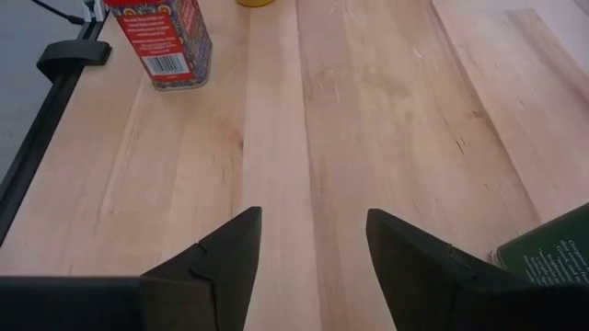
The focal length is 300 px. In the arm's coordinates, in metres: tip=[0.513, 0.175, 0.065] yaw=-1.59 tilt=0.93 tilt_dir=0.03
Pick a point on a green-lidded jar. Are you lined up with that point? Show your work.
Green-lidded jar: pixel (545, 256)
Where the gripper would land if lowered vertically: (318, 267)
Error right in the image ≈ 0.098 m
Error up in the image ≈ -0.006 m (measured in the arm's xy plane; from this camera angle, the point appears above the landing spot)
Image right, in the arm's axes = (cos(yaw), sin(yaw)) = (cos(-1.59), sin(-1.59)) = (-0.019, -1.000)
Image up, in the arm's axes = (-sin(yaw), cos(yaw)) = (1.000, -0.019)
Move = error right × image right + error up × image up = 0.098 × (-0.019, -1.000) + (-0.006) × (1.000, -0.019) = (-0.008, -0.098) m
New position = tip + move = (0.513, 0.175) + (-0.008, -0.098) = (0.505, 0.077) m
Distance to move = √((-0.008)² + (-0.098)²) = 0.098 m
Lined up (within 0.02 m)? 0.098 ≥ 0.02, so no
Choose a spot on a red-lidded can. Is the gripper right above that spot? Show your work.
Red-lidded can: pixel (162, 23)
Where the gripper would land if lowered vertically: (318, 267)
Error right in the image ≈ -0.100 m
Error up in the image ≈ 0.144 m
Image right, in the arm's axes = (cos(yaw), sin(yaw)) = (cos(-1.59), sin(-1.59)) = (-0.019, -1.000)
Image up, in the arm's axes = (-sin(yaw), cos(yaw)) = (1.000, -0.019)
Move = error right × image right + error up × image up = -0.100 × (-0.019, -1.000) + 0.144 × (1.000, -0.019) = (0.146, 0.097) m
New position = tip + move = (0.513, 0.175) + (0.146, 0.097) = (0.659, 0.272) m
Distance to move = √(0.146² + 0.097²) = 0.175 m
Lined up (within 0.02 m)? 0.175 ≥ 0.02, so no
